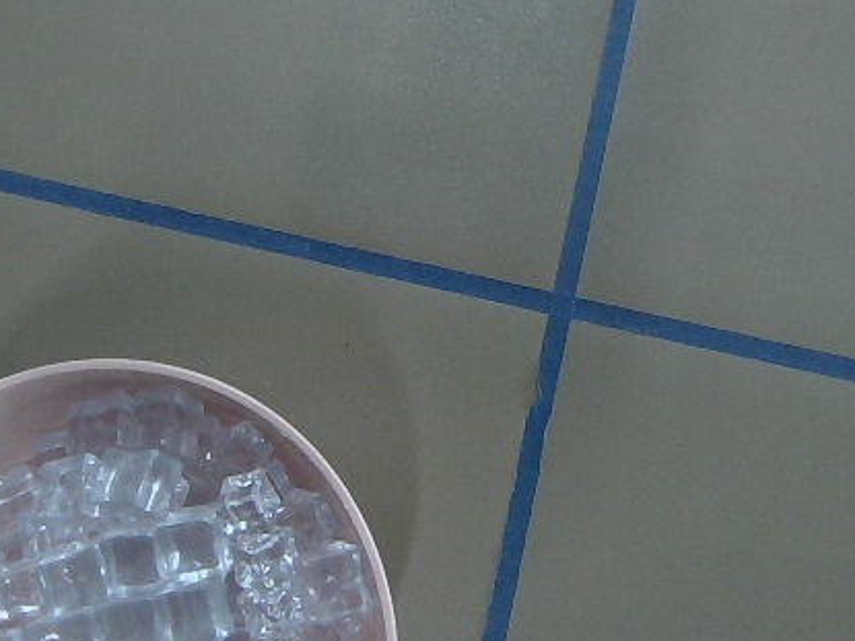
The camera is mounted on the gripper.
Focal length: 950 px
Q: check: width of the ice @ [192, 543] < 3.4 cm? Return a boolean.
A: true
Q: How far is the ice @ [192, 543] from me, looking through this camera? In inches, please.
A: 13.9 in
